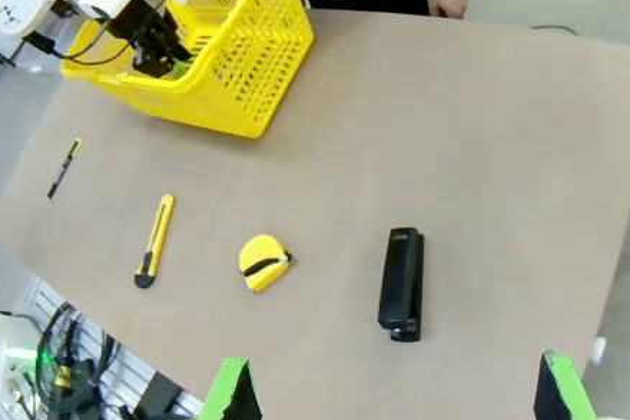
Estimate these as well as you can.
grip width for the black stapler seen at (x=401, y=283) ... 40 millimeters
